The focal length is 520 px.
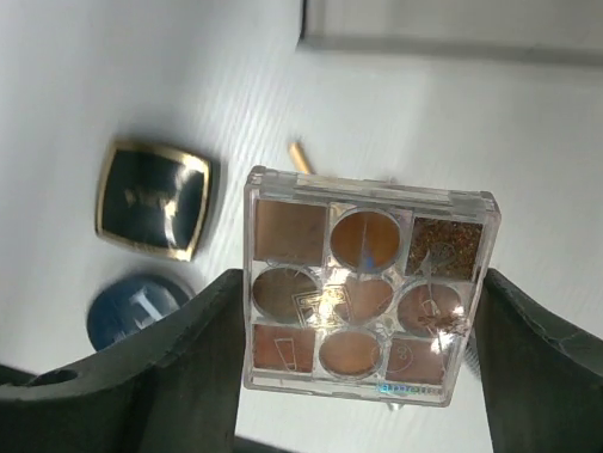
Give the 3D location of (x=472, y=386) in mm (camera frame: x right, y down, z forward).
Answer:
(117, 109, 341)

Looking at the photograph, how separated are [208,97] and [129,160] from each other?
0.196ft

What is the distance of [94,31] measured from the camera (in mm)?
323

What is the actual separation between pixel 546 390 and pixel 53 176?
334 millimetres

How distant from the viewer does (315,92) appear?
31.4cm

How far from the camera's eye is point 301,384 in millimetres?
154

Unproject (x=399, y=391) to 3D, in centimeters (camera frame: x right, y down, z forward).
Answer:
(2.9, 4.9, 15.2)

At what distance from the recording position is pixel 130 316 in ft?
1.089

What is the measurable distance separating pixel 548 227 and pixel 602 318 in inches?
2.91

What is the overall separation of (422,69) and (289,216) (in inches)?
8.25

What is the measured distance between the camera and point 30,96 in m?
0.337

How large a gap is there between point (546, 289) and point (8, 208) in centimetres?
35.1

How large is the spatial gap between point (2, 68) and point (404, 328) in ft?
1.018

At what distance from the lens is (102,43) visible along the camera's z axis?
0.324m

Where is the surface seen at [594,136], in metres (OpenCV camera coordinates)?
(0.180, -0.055, 0.297)

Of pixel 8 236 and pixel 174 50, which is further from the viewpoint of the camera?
pixel 8 236

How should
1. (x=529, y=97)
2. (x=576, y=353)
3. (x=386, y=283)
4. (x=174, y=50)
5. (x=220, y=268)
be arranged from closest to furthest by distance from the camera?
(x=576, y=353)
(x=386, y=283)
(x=529, y=97)
(x=174, y=50)
(x=220, y=268)

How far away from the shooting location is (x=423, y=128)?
12.19 inches

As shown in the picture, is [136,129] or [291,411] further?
[291,411]

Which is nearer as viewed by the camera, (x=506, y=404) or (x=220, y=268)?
(x=506, y=404)

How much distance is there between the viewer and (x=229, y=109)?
323 millimetres

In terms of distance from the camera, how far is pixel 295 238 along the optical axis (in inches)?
5.21

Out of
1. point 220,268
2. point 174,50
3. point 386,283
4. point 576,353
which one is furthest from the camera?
point 220,268
